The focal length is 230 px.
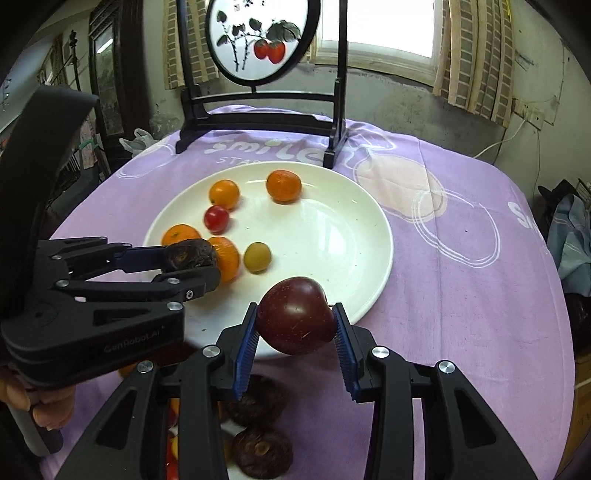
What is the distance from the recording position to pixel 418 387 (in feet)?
0.202

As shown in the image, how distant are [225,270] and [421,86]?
99.4cm

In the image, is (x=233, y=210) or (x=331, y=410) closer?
(x=331, y=410)

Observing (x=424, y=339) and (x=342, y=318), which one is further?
(x=424, y=339)

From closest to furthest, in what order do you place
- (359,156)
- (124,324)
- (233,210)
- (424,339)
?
(124,324) → (424,339) → (233,210) → (359,156)

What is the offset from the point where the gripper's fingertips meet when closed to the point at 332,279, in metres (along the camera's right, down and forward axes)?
(0.032, -0.011, 0.075)

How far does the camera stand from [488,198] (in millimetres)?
286

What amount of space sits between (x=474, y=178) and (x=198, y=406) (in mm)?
492

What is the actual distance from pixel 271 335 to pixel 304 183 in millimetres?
229

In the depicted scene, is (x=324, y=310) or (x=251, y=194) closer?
(x=324, y=310)

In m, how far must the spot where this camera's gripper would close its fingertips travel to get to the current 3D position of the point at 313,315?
0.036

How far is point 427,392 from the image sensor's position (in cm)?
6.1

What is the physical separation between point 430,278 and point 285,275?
14.9 centimetres

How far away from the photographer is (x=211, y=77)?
810mm

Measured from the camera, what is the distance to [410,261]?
0.731ft

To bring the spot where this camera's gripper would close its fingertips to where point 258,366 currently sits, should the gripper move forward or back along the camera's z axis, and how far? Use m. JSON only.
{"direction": "forward", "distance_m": 0.032}

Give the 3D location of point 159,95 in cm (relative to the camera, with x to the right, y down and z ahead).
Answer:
(-90.2, -102.4, 101.9)

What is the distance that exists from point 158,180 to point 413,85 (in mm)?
954

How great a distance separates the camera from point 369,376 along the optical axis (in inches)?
2.63

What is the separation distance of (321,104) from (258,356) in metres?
1.047

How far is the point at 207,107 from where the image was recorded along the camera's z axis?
3.340ft

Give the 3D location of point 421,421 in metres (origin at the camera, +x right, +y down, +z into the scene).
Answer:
(0.098, 0.133, 0.121)

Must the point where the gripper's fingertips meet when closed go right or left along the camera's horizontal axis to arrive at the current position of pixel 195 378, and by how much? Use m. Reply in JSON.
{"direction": "left", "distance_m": 0.033}

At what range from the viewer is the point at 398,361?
0.224ft

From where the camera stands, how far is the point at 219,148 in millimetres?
402

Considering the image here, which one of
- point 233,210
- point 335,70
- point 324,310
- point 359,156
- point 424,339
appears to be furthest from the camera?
point 335,70

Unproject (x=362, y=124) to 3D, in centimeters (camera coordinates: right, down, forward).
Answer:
(15.0, -29.3, 45.0)
